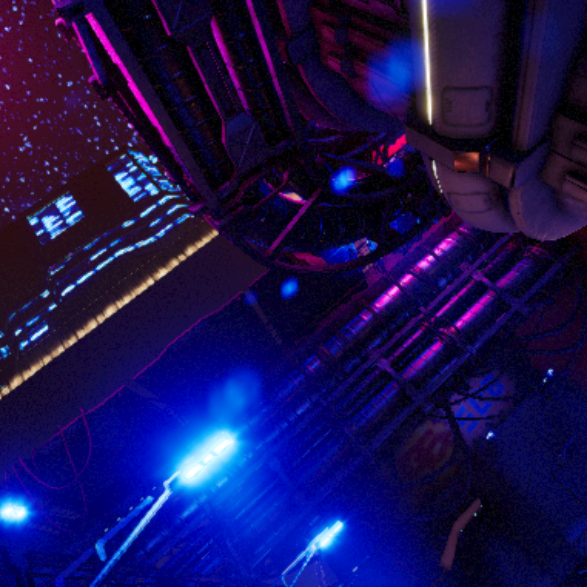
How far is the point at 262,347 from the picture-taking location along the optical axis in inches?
720

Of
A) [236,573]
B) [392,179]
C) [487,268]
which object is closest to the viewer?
[392,179]

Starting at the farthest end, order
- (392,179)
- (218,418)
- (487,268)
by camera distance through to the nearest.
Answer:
(487,268), (218,418), (392,179)

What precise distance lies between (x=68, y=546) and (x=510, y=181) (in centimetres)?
1817

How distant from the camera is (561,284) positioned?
19535mm

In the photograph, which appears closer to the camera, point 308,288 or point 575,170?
point 575,170

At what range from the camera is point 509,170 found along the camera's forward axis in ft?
18.8

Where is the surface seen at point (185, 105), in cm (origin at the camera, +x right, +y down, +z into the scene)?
(-182, -321, 812)

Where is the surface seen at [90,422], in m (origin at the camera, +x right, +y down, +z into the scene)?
(-5.88, 3.66, 15.08)

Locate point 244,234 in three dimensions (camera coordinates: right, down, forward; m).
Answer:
(-1.13, -1.41, 11.45)

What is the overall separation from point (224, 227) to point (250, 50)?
10.8ft

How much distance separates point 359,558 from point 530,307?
1724 centimetres

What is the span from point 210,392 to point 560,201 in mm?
13689

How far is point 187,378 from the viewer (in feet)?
54.9

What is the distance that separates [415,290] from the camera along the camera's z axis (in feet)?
63.1

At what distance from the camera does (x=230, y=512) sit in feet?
58.4

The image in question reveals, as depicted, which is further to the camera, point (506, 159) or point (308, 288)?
point (308, 288)

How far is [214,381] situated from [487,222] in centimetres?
1225

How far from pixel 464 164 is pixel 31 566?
848cm

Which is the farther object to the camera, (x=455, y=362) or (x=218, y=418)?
(x=218, y=418)

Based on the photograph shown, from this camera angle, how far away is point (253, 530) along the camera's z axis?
654 inches

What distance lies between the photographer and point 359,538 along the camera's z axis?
27.9 m

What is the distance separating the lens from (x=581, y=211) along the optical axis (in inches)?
277
